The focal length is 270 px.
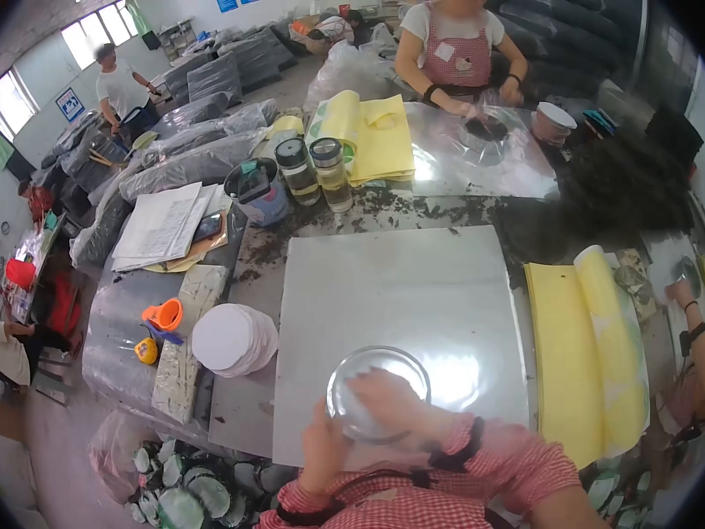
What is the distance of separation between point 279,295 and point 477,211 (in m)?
0.54

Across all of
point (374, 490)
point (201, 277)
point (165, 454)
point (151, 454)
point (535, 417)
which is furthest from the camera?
point (151, 454)

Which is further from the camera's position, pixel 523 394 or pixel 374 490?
pixel 523 394

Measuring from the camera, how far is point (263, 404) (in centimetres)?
48.3

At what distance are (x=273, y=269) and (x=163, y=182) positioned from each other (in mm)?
661

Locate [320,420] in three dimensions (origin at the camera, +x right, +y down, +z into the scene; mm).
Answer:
(-48, 245, 372)

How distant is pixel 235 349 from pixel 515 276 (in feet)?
2.00

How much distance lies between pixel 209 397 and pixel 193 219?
1.694 feet

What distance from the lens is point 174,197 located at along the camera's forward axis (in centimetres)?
80.0

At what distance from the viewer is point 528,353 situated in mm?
451

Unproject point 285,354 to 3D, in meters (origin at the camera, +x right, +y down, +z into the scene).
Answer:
(-0.136, 0.184, 0.520)

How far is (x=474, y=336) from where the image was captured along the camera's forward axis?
481 mm

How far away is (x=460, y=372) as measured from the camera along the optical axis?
0.45 meters

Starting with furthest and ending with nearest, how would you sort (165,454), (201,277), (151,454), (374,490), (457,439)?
(151,454) → (165,454) → (201,277) → (374,490) → (457,439)

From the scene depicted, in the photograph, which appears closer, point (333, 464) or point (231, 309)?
point (333, 464)

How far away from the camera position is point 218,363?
451 millimetres

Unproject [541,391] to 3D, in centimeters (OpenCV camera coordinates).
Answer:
(38.2, 25.2, 39.8)

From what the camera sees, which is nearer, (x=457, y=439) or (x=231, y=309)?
(x=457, y=439)

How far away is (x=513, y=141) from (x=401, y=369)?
2.525ft

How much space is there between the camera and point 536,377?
16.55 inches

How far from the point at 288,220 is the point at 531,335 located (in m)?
0.66

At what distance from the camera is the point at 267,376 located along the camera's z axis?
51.4 centimetres

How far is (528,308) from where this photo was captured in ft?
1.63
